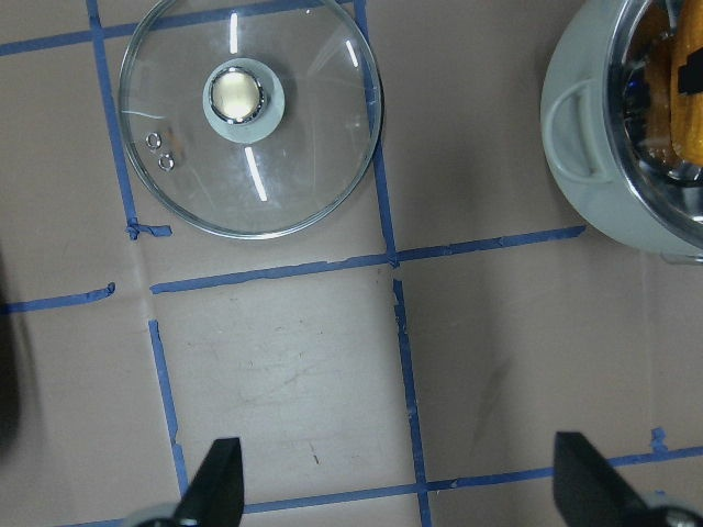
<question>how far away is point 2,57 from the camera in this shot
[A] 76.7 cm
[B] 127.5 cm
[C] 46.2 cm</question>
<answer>[C]</answer>
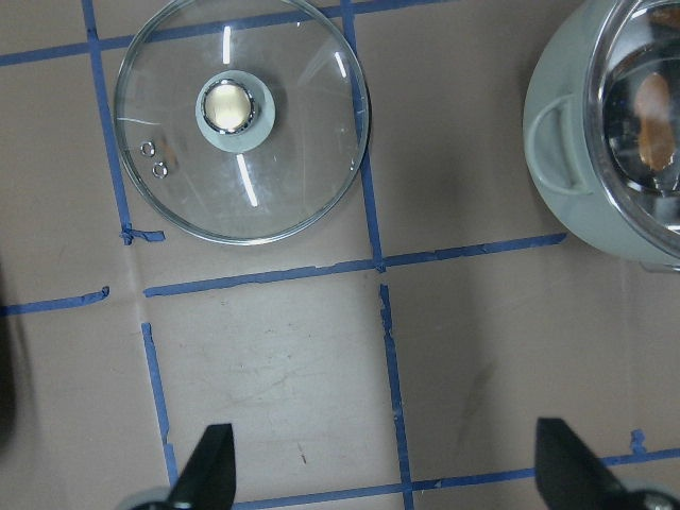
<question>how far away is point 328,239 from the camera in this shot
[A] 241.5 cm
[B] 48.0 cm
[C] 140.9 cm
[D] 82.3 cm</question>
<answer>[B]</answer>
